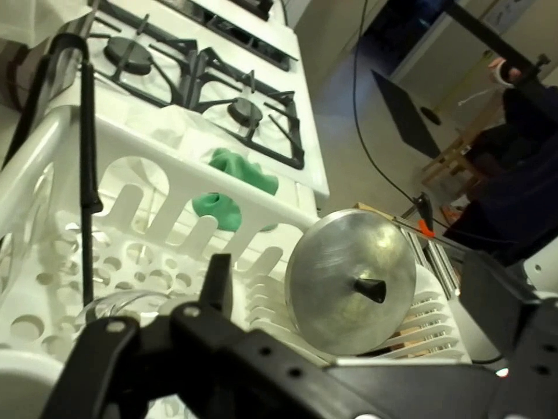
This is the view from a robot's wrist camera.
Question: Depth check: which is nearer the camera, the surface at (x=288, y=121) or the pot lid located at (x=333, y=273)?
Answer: pot lid located at (x=333, y=273)

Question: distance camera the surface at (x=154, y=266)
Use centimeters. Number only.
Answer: 42.9

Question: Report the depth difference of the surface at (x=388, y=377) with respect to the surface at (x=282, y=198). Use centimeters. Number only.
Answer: -58.2

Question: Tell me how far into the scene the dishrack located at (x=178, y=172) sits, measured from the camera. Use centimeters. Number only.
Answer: 39.7

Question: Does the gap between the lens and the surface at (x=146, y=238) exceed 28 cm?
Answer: Yes.

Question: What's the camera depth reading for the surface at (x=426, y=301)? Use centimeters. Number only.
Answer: 50.2

